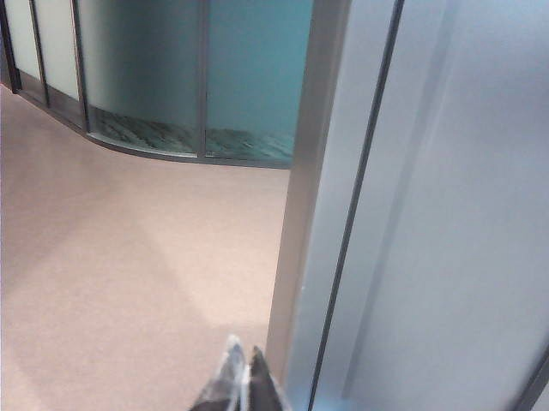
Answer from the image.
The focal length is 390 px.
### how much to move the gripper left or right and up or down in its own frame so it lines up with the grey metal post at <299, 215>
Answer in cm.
Right by 2.0 cm / down by 6.1 cm

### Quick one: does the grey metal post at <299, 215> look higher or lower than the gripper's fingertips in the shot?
Higher

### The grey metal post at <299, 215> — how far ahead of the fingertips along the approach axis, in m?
Approximately 0.176 m

